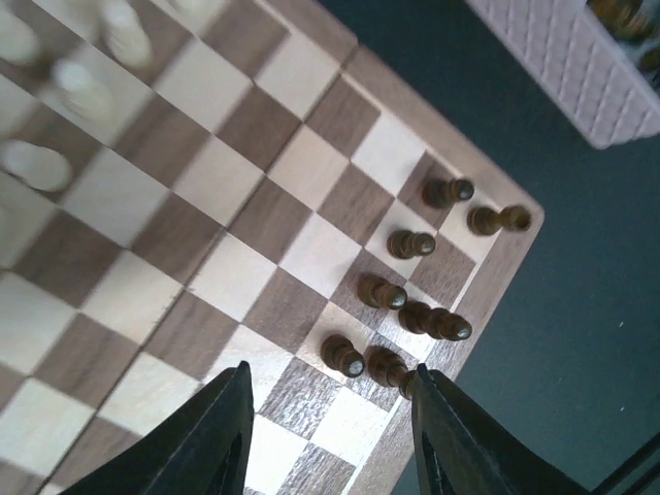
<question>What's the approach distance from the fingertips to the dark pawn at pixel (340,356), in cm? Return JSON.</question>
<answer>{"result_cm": 6.7}</answer>
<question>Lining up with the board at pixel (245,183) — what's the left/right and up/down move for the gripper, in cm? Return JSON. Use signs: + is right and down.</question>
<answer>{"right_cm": -4.0, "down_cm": -2.0}</answer>
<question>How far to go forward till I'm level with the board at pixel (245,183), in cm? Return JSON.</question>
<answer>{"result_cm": 10.4}</answer>
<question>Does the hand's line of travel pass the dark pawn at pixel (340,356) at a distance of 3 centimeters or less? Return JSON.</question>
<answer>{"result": false}</answer>
